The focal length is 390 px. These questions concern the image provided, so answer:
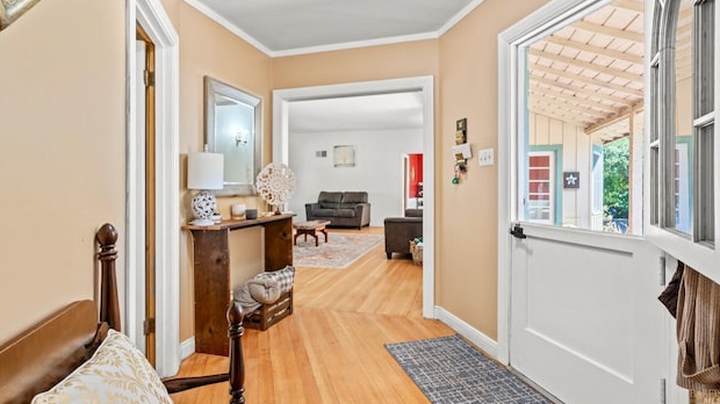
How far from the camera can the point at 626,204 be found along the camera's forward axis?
1.79 m

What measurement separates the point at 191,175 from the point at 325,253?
4.09 m

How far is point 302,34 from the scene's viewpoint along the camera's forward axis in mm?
3270

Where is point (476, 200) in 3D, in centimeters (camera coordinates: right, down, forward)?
(82, -1, 277)

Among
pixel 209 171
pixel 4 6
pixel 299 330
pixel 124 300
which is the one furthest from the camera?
pixel 299 330

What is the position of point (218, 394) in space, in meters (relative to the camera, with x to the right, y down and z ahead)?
(-0.75, 1.03, 2.10)

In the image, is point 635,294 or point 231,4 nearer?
point 635,294

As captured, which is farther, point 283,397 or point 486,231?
point 486,231

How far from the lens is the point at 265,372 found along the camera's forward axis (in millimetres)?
2356

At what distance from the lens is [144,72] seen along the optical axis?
2.27m

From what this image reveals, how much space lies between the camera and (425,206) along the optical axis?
3.33 metres

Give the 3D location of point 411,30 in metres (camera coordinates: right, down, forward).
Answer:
(0.42, -1.41, 3.24)

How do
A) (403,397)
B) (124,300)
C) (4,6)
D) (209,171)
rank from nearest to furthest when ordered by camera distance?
(4,6), (124,300), (403,397), (209,171)

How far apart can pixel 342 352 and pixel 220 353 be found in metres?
0.80

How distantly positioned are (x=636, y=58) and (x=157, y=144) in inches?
96.7

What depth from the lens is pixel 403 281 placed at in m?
4.60

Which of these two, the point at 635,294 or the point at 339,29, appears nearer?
the point at 635,294

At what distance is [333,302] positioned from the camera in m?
3.78

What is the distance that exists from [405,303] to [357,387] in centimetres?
162

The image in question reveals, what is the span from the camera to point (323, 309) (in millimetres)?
3574

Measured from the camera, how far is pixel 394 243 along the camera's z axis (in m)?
6.00

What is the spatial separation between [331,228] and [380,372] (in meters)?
7.67

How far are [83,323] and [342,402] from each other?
1.37 m
